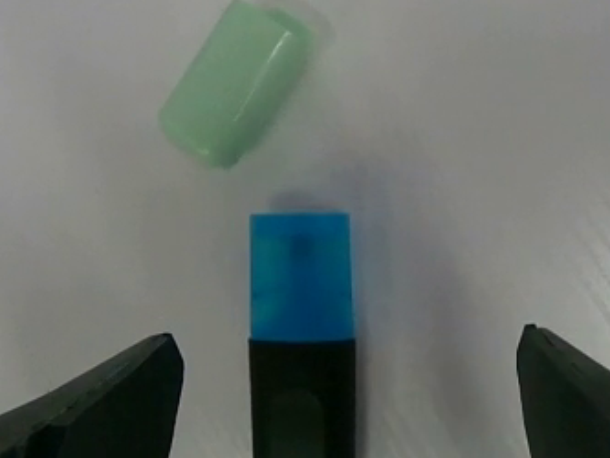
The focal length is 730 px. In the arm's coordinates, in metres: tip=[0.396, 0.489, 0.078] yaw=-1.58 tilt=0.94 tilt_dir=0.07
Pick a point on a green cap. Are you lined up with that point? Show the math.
Green cap: pixel (217, 112)
Going straight down, the gripper lands at: (372, 333)
Error right in the image ≈ -0.036 m
Error up in the image ≈ 0.056 m
Image right, in the arm's axes = (cos(yaw), sin(yaw)) = (cos(-1.58), sin(-1.58)) = (-0.009, -1.000)
Image up, in the arm's axes = (-sin(yaw), cos(yaw)) = (1.000, -0.009)
Move = error right * image right + error up * image up = -0.036 * (-0.009, -1.000) + 0.056 * (1.000, -0.009) = (0.056, 0.035) m
Target = tip + move = (0.396, 0.489) + (0.056, 0.035) = (0.452, 0.524) m
Length of the move = sqrt(0.056^2 + 0.035^2) = 0.066 m
Lined up (within 0.02 m)? 0.066 >= 0.02, so no
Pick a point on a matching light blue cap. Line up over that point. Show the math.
Matching light blue cap: pixel (303, 277)
Going straight down, the gripper lands at: (372, 333)
Error right in the image ≈ -0.015 m
Error up in the image ≈ 0.015 m
Image right, in the arm's axes = (cos(yaw), sin(yaw)) = (cos(-1.58), sin(-1.58)) = (-0.009, -1.000)
Image up, in the arm's axes = (-sin(yaw), cos(yaw)) = (1.000, -0.009)
Move = error right * image right + error up * image up = -0.015 * (-0.009, -1.000) + 0.015 * (1.000, -0.009) = (0.015, 0.015) m
Target = tip + move = (0.396, 0.489) + (0.015, 0.015) = (0.411, 0.504) m
Length of the move = sqrt(0.015^2 + 0.015^2) = 0.021 m
Lined up to begin with (within 0.02 m)? 0.021 >= 0.02, so no
